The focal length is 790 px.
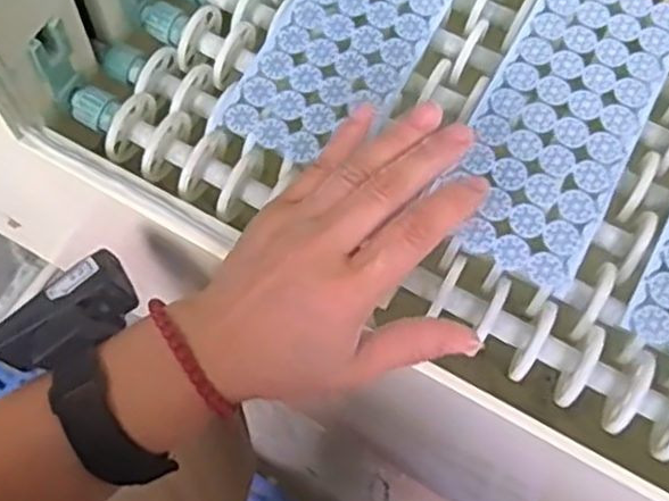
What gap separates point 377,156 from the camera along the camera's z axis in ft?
1.15

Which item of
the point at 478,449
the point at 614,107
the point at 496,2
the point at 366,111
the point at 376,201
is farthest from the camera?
the point at 478,449

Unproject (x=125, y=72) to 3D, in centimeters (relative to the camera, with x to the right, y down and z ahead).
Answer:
(-11.9, -10.2, 43.8)

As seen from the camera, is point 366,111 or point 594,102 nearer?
point 366,111

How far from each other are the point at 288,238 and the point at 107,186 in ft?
0.41

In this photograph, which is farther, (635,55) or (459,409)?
(459,409)

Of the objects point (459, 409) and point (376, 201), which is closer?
point (376, 201)

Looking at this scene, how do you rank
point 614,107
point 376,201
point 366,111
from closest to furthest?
point 376,201, point 366,111, point 614,107

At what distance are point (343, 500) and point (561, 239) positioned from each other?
92.4cm

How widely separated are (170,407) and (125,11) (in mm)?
229

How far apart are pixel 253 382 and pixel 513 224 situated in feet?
0.49

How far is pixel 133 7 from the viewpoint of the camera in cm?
44.6

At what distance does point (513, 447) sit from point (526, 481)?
4.8 cm

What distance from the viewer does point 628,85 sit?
43.1 cm

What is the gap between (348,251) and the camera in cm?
33.6

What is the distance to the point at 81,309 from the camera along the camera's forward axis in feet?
1.21

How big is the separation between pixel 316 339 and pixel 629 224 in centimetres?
18.8

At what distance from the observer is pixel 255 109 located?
41.4 centimetres

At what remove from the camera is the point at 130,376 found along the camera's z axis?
1.153 ft

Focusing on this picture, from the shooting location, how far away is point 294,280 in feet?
1.10

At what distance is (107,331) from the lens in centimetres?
36.6

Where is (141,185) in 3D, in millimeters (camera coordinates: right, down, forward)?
(-101, -34, 410)

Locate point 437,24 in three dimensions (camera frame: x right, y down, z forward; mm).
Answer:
(57, -127, 441)
